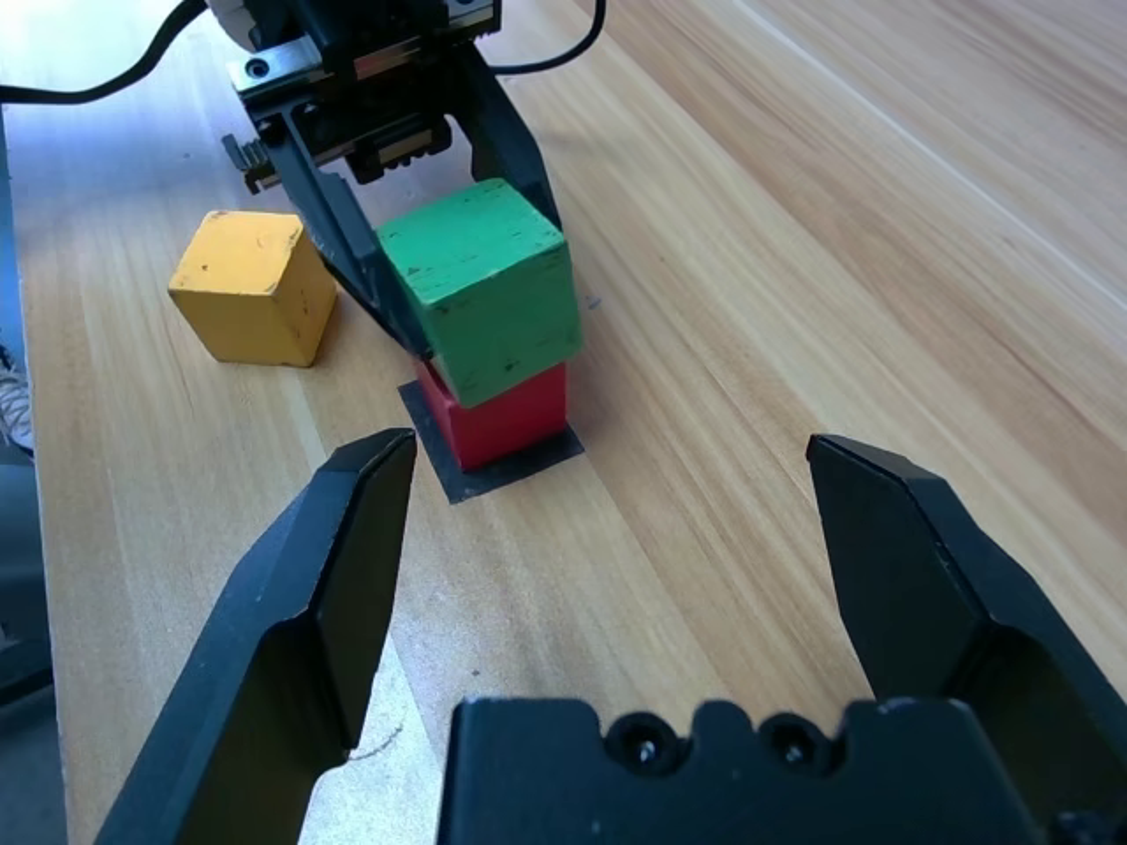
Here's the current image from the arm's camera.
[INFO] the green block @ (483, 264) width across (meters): 0.041
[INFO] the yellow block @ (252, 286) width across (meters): 0.059
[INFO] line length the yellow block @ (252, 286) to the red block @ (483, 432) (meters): 0.093
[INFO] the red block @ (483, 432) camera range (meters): 0.223
